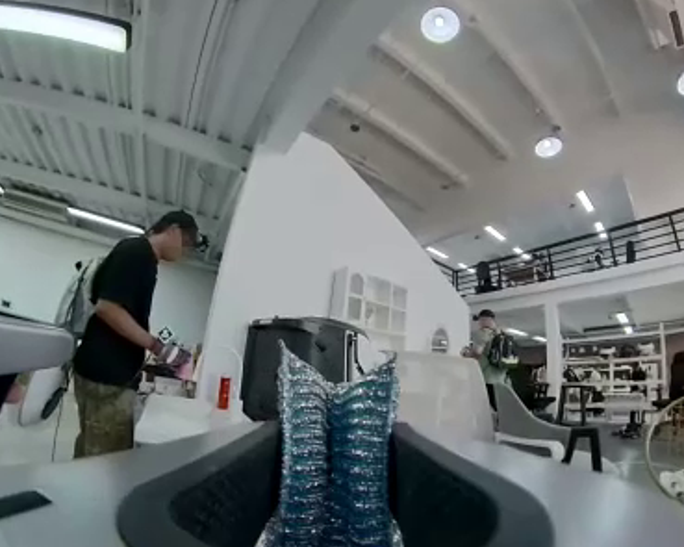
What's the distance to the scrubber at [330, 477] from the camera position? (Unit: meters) around 0.08 meters
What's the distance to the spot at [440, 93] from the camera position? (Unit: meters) around 4.55 meters
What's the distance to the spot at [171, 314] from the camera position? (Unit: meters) around 3.54 meters
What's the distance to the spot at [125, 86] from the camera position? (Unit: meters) around 1.70 meters
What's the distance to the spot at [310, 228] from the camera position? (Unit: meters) around 2.90 meters
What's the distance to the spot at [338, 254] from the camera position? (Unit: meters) around 3.06 meters
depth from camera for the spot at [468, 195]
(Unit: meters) around 6.25 meters
